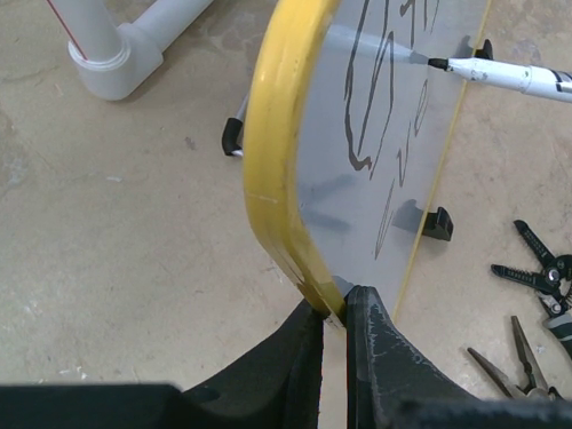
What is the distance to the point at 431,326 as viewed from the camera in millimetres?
331

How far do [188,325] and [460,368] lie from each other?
0.602 feet

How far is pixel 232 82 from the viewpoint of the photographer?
1.207 ft

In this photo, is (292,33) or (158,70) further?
(158,70)

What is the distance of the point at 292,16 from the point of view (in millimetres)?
64

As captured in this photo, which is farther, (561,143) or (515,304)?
(561,143)

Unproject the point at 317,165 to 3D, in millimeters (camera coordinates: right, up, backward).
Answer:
(6, 8, -84)

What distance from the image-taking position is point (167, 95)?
361 millimetres

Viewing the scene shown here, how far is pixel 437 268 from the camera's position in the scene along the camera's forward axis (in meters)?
0.343

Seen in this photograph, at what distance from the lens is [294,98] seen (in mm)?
66

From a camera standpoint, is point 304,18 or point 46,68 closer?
point 304,18

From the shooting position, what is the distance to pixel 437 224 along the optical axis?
0.328m

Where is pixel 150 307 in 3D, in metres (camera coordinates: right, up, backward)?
(-0.082, -0.057, -0.321)

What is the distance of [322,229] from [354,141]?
0.064ft

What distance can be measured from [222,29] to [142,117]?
0.091m

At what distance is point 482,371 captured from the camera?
32.5 centimetres

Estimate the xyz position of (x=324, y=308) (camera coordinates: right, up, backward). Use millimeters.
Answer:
(9, -22, -114)

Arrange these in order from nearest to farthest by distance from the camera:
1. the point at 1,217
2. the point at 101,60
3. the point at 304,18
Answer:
the point at 304,18 < the point at 101,60 < the point at 1,217

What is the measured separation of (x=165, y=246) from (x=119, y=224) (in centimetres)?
3.1

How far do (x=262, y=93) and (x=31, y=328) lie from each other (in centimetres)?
29.7

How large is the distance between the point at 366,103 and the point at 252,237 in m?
0.244

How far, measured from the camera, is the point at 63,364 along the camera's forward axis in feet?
1.014

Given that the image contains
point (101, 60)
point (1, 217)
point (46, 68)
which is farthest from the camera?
point (46, 68)
